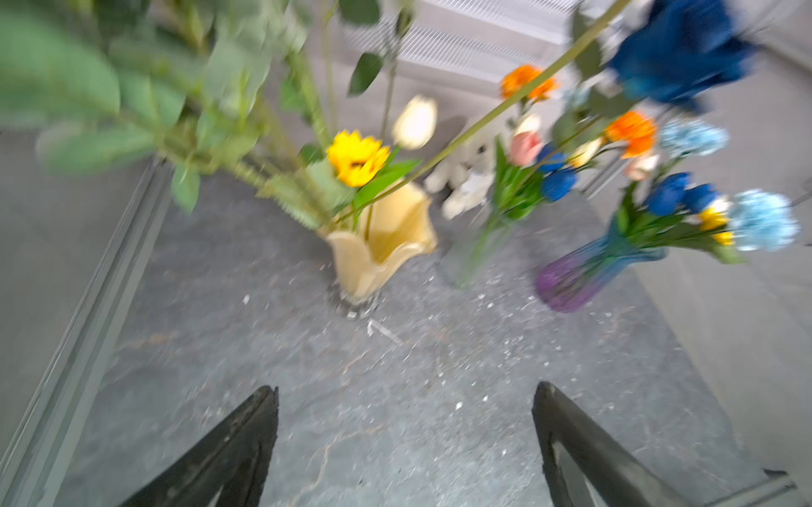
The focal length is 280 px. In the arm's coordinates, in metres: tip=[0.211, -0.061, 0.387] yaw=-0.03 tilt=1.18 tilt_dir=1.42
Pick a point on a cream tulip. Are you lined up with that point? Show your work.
Cream tulip: at (415, 124)
Where the gripper would land if it went straight down: (328, 471)
Offset right in the picture ≈ 0.018 m
Offset up in the picture ≈ 0.223 m
Picture right, in the arm's axes = (cos(yaw), sin(yaw)) = (cos(-0.03), sin(-0.03)) = (1.000, -0.030)
Picture up, in the arm's axes = (-sin(yaw), cos(yaw)) = (0.030, 1.000)
Move = offset right × picture right + offset up × picture up = 0.018 × (1.000, -0.030) + 0.223 × (0.030, 1.000) = (0.025, 0.222) m
Goal = tip + move = (0.211, -0.061) + (0.025, 0.222) = (0.236, 0.161) m
Length of the move = √(0.025² + 0.222²) = 0.223 m
Lined up (within 0.02 m)? 0.223 ≥ 0.02, so no
